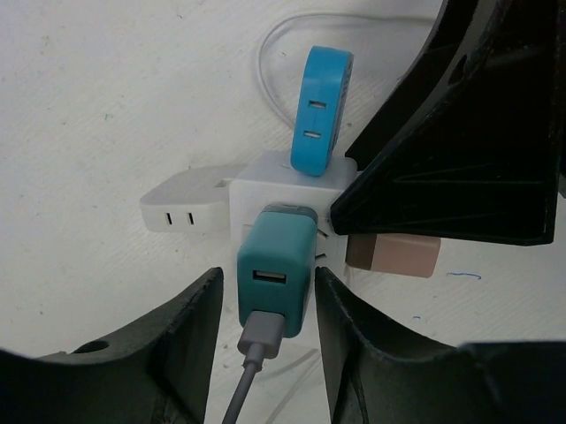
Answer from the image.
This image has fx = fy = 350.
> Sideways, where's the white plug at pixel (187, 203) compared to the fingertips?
Left 4.3 cm
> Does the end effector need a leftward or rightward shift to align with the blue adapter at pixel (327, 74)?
Right
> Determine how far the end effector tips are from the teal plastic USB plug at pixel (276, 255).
3.0 cm
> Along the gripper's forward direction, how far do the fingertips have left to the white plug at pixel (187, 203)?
4.2 cm
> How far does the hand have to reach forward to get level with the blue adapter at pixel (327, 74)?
5.4 cm
